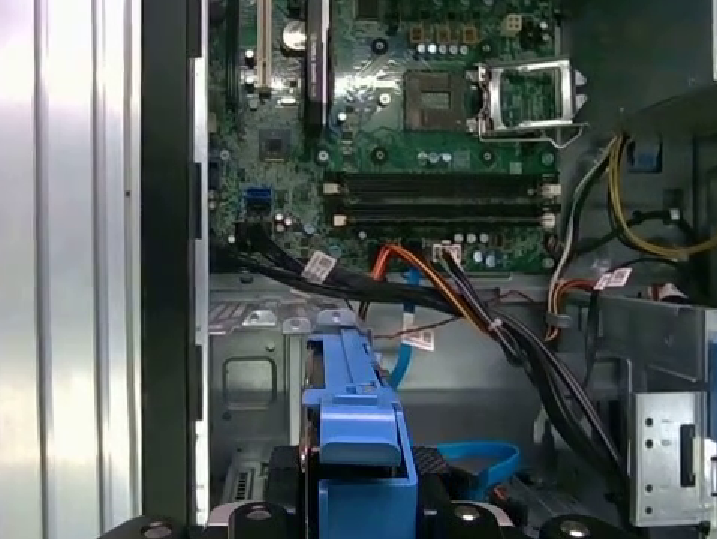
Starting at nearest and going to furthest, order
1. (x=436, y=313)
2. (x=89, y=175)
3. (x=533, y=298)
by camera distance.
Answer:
(x=436, y=313), (x=89, y=175), (x=533, y=298)

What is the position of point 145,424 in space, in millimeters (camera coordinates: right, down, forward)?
(-86, 63, 237)

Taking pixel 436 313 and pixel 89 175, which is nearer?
pixel 436 313

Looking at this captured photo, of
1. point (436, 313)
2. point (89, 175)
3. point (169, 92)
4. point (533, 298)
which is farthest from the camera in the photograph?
point (533, 298)

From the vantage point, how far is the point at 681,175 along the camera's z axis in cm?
44.4

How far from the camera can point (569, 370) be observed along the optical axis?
0.352 metres

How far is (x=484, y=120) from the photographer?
0.410 m

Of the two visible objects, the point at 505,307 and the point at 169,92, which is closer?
the point at 169,92

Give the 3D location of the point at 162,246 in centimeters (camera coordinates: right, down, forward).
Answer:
(-8.0, -0.9, 23.6)

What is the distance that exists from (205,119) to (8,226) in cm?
23.3

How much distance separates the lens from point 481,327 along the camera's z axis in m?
0.362

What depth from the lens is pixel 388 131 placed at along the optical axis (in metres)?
0.405

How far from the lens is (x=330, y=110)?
396mm

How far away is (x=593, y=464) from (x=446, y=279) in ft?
0.423

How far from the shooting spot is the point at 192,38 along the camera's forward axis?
9.42 inches

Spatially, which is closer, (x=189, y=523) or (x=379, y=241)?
(x=189, y=523)

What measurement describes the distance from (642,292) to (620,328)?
0.330 feet

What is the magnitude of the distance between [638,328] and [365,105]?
8.49 inches

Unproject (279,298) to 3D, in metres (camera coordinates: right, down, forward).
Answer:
(-0.053, 0.019, 0.397)

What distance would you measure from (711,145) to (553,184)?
0.122 meters

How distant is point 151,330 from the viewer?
0.776 feet

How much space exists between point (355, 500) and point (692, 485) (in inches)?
8.66

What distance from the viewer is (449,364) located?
1.425ft
